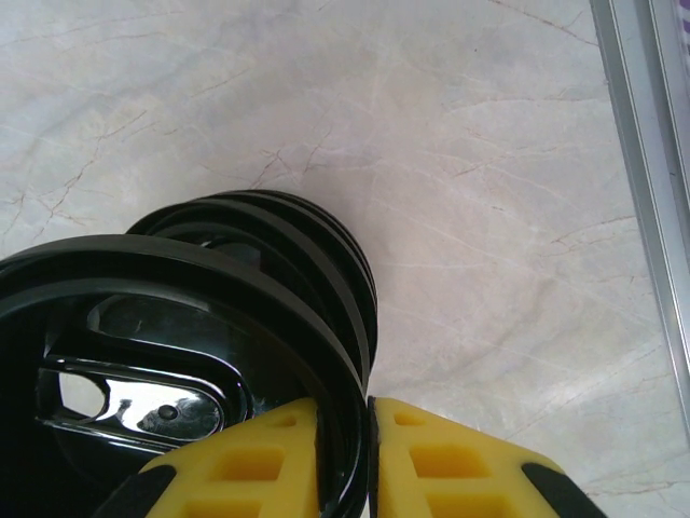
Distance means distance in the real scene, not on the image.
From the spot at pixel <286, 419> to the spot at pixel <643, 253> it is 181 millimeters.
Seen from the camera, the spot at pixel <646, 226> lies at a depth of 184 millimeters.
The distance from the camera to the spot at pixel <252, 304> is 72 millimeters.
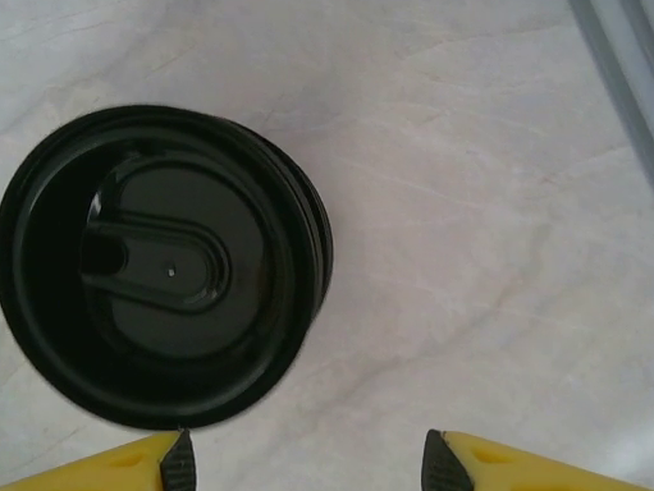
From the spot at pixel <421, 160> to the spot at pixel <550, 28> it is 70 millimeters.
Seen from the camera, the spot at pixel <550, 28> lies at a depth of 202 millimeters.
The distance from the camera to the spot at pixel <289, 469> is 204 millimeters.
